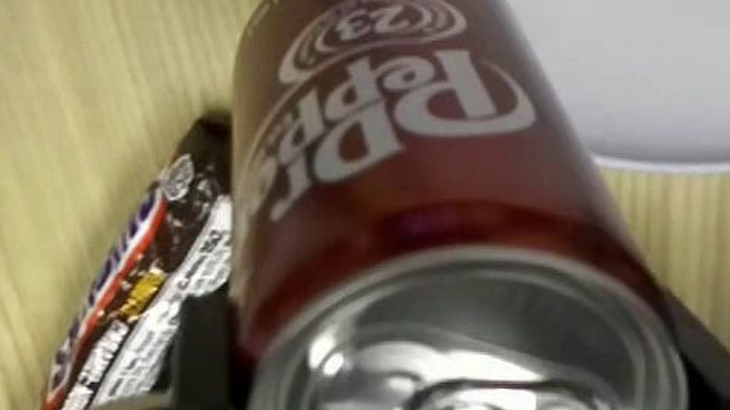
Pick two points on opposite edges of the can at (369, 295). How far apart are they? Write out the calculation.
Real span ≈ 5.3 cm
Edge pixels: (246, 362), (597, 174)
Span in the image = √((597 − 246)² + (362 − 174)²) = 398 px
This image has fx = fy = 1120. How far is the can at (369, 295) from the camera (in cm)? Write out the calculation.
Distance from the camera = focal length × real span ÷ span in the image = 1120 × 5.3 ÷ 398 = 14.9 cm
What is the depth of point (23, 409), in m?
0.35
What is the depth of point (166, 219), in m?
0.29
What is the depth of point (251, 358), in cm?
14.0
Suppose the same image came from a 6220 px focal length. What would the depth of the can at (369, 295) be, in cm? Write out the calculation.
Distance from the camera = focal length × real span ÷ span in the image = 6220 × 5.3 ÷ 398 = 82.8 cm
